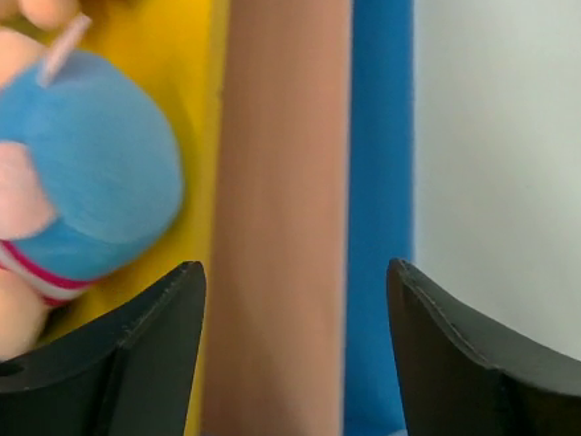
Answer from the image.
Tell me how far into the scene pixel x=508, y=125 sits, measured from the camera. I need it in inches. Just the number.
16.8

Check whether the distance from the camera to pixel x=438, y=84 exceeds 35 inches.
No.

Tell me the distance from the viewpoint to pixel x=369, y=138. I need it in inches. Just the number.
19.1

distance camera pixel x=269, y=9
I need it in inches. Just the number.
15.8

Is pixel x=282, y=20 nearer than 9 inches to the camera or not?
No.

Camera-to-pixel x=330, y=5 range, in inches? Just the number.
14.6

